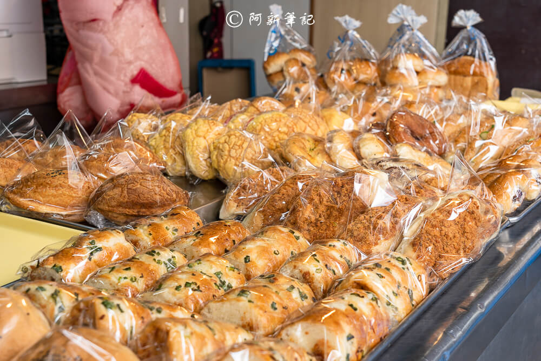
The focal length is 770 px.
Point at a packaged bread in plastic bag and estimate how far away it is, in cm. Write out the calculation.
Position in the image: (454, 224)
Endpoints: (424, 265), (482, 183)
Span in pixels = sqrt((482 - 424)**2 + (265 - 183)**2) = 100 px
Actual span ~ 12.5 cm
Depth = focal length * actual span / span in pixels = 770 * 12.5 / 100 = 96.2 cm
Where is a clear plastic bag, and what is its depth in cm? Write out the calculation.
Position in the image: (78, 256)
Endpoints: (18, 274), (129, 242)
Span in pixels = sqrt((129 - 18)**2 + (274 - 242)**2) = 116 px
Actual span ~ 12.9 cm
Depth = focal length * actual span / span in pixels = 770 * 12.9 / 116 = 85.6 cm
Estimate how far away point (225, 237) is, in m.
0.941
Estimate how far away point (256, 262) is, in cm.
88.3
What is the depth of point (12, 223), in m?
1.081
